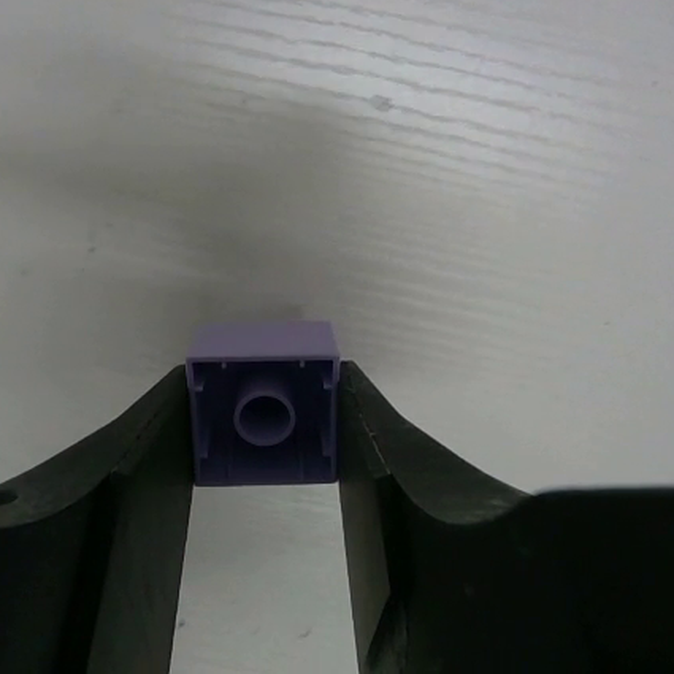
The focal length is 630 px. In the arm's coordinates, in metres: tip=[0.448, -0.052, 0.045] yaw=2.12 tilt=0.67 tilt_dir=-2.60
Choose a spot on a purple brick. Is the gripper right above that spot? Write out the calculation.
Purple brick: pixel (264, 379)
Going straight down, the gripper lands at: (268, 379)
Error right in the image ≈ -0.001 m
Error up in the image ≈ 0.006 m
Image right, in the arm's axes = (cos(yaw), sin(yaw)) = (cos(2.12), sin(2.12)) = (-0.522, 0.853)
Image up, in the arm's axes = (-sin(yaw), cos(yaw)) = (-0.853, -0.522)
Move = error right · image right + error up · image up = -0.001 · (-0.522, 0.853) + 0.006 · (-0.853, -0.522) = (-0.005, -0.004) m
New position = tip + move = (0.448, -0.052) + (-0.005, -0.004) = (0.443, -0.056) m
Length of the move = √((-0.005)² + (-0.004)²) = 0.006 m
Lined up (within 0.02 m)? 0.006 < 0.02, so yes
